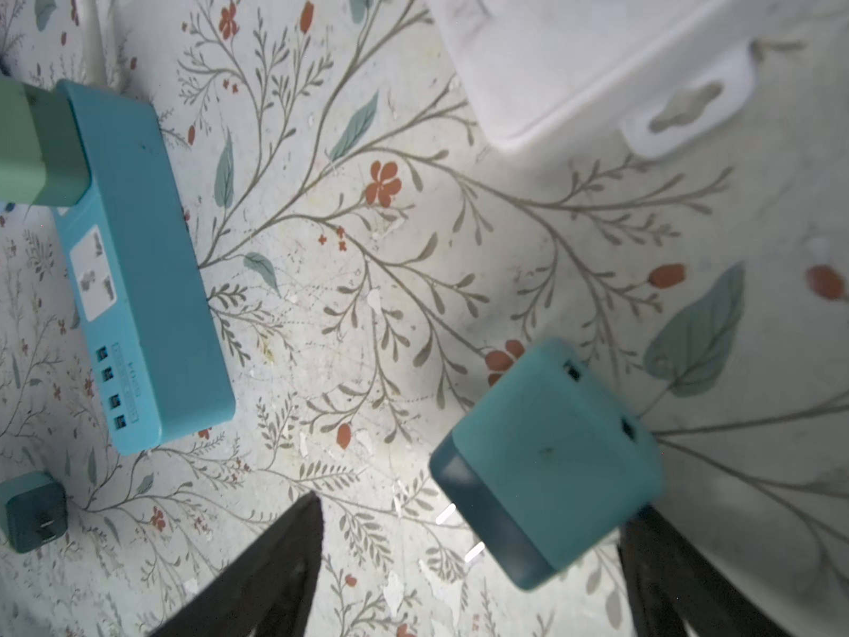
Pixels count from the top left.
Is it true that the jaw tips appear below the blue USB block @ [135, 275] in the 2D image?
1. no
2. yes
2. yes

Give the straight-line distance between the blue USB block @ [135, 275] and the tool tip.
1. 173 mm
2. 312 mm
1. 173 mm

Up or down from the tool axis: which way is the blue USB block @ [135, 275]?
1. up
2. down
1. up

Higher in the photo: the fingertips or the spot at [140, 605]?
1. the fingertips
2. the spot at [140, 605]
1. the fingertips

